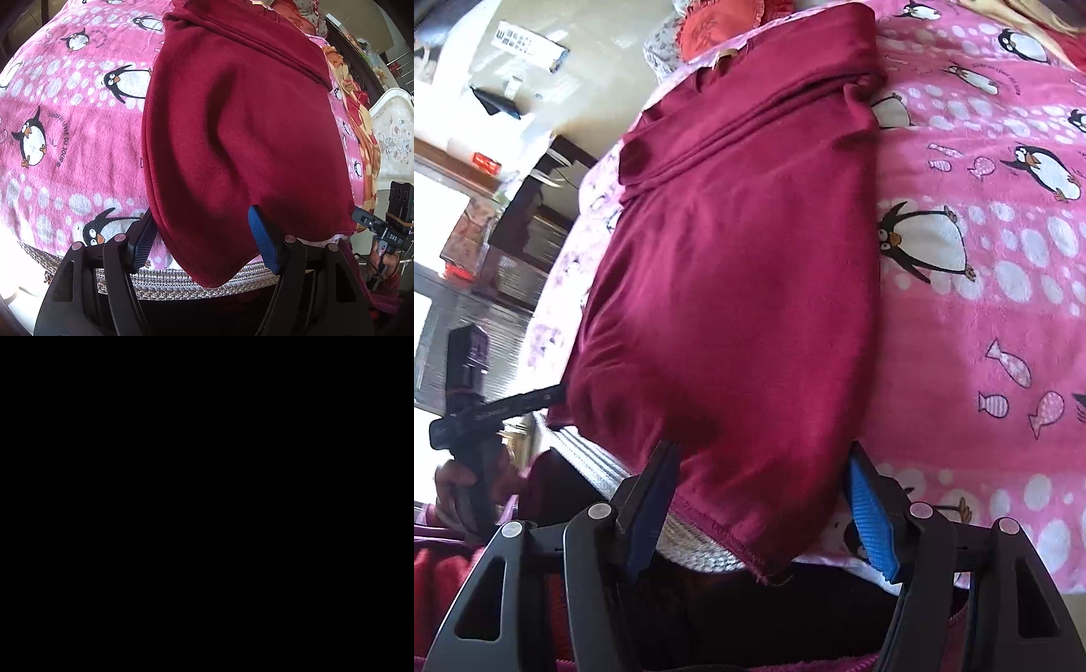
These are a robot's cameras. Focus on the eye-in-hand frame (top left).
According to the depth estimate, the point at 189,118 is 12.8 cm from the camera.
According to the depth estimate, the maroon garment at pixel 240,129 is 14.3 cm from the camera.
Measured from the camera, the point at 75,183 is 9.3 cm away.
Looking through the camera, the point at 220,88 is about 14.9 cm away.
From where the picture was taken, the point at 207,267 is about 9.8 cm away.
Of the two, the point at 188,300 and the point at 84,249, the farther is the point at 188,300.
